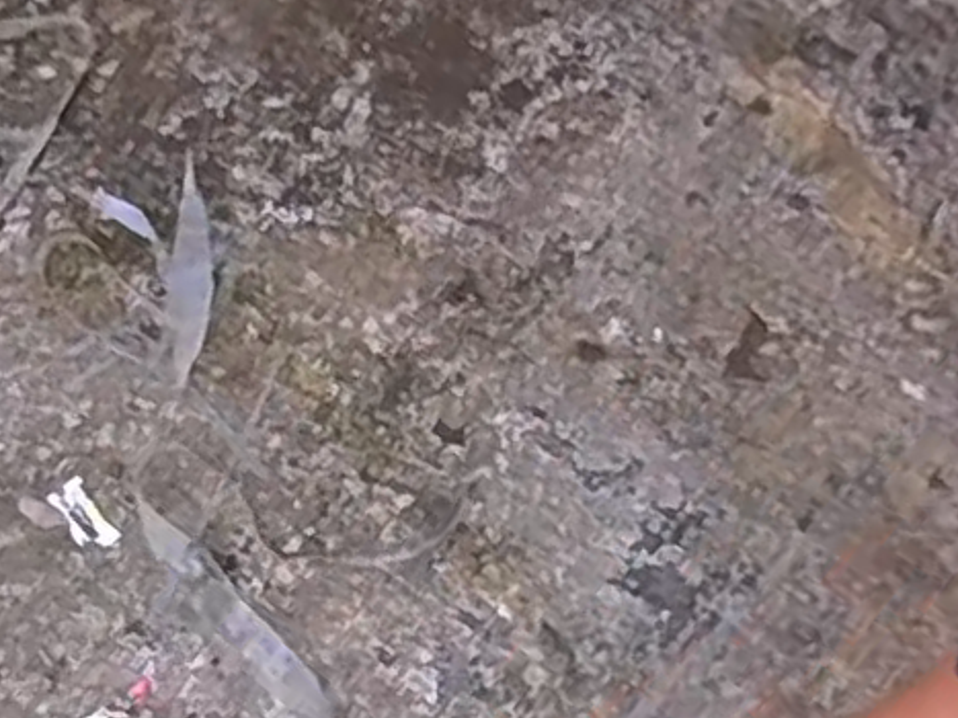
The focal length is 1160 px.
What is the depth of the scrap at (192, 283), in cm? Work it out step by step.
Opposite edges: (189, 153), (187, 381)
Actual size ≈ 28.7 cm
Size in pixels = √((189 − 187)² + (381 − 153)²) = 228 px
Distance from the camera = focal length × actual size / size in pixels = 1160 × 28.7 / 228 = 146.0 cm
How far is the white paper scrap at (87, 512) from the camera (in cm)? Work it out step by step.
Opposite edges: (65, 481), (112, 548)
Actual size ≈ 9.6 cm
Size in pixels = √((112 − 65)² + (548 − 481)²) = 82 px
Distance from the camera = focal length × actual size / size in pixels = 1160 × 9.6 / 82 = 135.8 cm
